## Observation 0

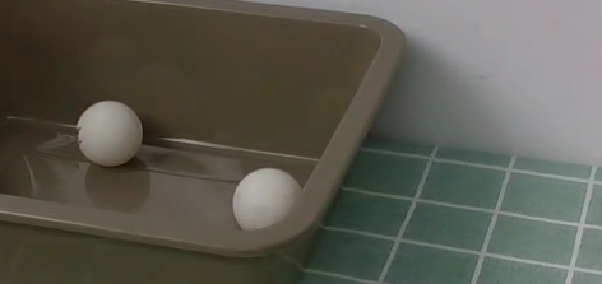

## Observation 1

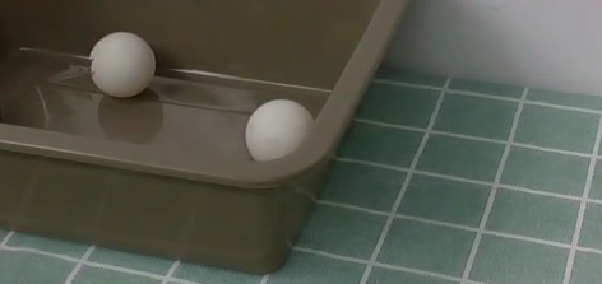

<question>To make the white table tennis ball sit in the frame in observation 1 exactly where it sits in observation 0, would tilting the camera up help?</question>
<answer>yes</answer>
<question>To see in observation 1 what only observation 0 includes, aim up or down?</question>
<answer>up</answer>
